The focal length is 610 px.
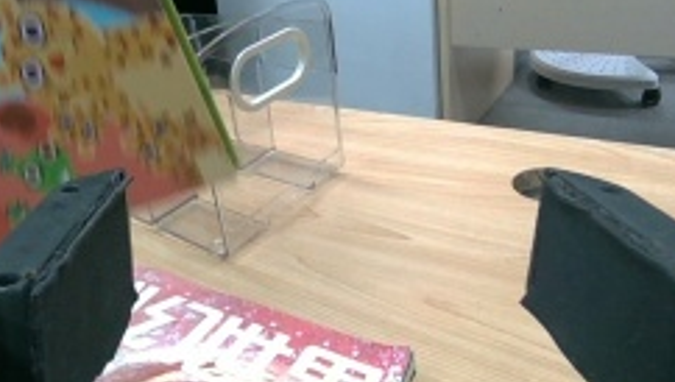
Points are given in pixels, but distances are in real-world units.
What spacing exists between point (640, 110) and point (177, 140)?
6.229 feet

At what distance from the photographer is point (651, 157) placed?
0.477m

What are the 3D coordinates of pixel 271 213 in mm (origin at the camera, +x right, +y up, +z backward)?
(-51, -17, -459)

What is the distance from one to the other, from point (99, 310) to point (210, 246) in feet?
1.138

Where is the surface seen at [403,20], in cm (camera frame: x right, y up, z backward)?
(17.3, 46.0, -164.0)

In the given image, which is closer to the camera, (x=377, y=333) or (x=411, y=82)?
(x=377, y=333)

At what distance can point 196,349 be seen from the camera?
0.275m

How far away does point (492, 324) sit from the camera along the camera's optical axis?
33.6 centimetres

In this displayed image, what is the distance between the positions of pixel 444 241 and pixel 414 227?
1.05 inches

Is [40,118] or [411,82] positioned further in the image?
[411,82]

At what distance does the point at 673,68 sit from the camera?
211.4cm

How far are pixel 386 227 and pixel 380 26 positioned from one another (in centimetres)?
134.9

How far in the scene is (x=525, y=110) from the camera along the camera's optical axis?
195.0 cm

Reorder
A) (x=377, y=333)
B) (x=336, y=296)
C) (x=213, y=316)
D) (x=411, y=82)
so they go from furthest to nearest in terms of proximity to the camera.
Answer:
(x=411, y=82) → (x=336, y=296) → (x=377, y=333) → (x=213, y=316)

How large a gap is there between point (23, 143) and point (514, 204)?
327 mm

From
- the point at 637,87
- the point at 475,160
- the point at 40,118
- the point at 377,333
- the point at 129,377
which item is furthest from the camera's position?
the point at 637,87

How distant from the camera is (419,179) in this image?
48.1cm

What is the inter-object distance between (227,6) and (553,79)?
3.504ft

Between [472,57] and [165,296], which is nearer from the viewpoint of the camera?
[165,296]

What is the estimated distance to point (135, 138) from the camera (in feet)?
0.767

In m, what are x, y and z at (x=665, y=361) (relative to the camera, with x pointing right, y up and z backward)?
(0.036, -0.019, -0.071)

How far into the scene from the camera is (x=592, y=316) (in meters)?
0.086

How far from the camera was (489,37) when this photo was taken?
1585mm
